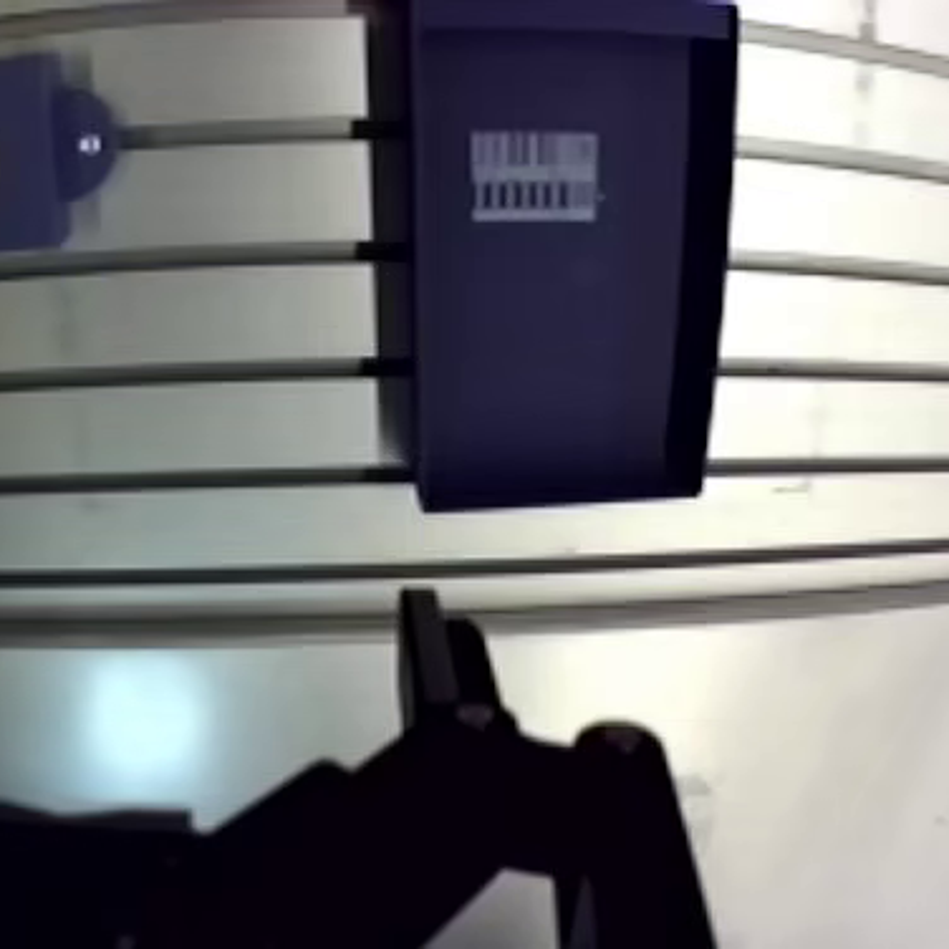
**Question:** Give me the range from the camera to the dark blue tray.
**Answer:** 356mm

